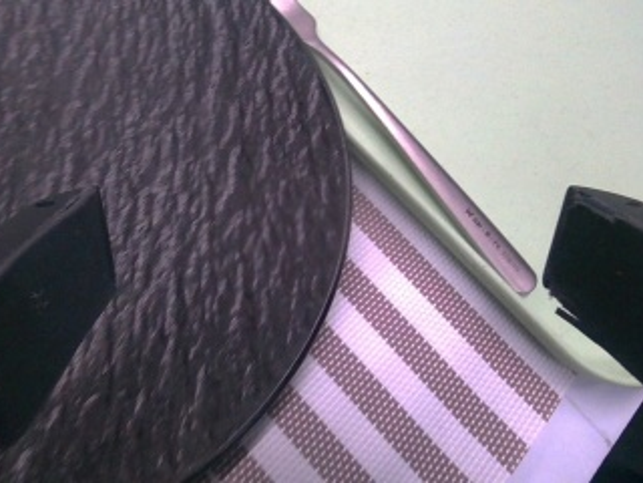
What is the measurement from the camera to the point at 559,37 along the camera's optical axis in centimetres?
21.7

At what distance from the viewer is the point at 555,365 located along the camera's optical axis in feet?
0.521

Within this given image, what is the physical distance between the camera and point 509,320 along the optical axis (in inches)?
6.35

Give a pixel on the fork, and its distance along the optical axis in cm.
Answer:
(447, 196), 16.8 cm

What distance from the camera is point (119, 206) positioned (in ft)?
0.440

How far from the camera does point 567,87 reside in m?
0.207

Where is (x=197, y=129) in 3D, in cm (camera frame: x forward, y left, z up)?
(14.7, 4.2, 3.8)

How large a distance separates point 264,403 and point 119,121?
10.3 cm

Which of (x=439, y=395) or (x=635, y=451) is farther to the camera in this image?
(x=635, y=451)

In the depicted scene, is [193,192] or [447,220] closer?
[193,192]

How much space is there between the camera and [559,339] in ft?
0.505

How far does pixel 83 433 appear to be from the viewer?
10.6 cm

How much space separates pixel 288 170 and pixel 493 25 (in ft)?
0.458

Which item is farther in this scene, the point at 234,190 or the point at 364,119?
the point at 364,119

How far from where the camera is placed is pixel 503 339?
0.158 meters

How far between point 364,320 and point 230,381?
2.09 inches

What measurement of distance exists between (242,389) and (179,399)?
0.054ft

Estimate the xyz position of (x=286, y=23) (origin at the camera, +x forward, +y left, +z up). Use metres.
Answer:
(0.160, 0.013, 0.081)
